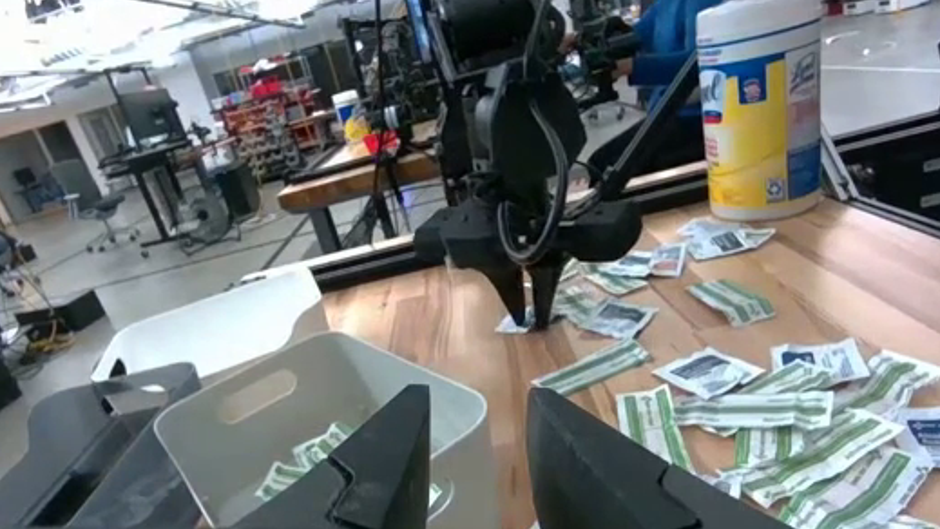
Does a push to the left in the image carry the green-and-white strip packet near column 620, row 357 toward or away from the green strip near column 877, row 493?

Away from.

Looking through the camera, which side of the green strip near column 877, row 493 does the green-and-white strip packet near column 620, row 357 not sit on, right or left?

Right.

